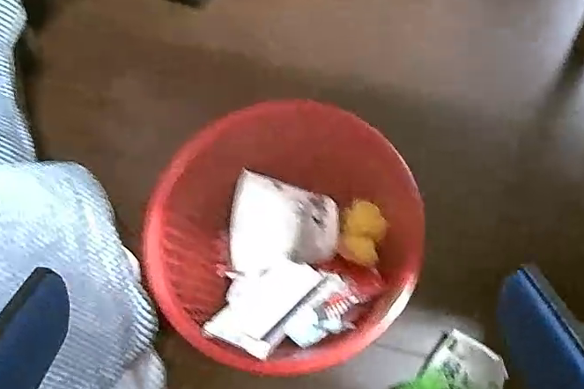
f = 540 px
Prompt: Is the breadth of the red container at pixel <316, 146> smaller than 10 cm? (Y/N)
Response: N

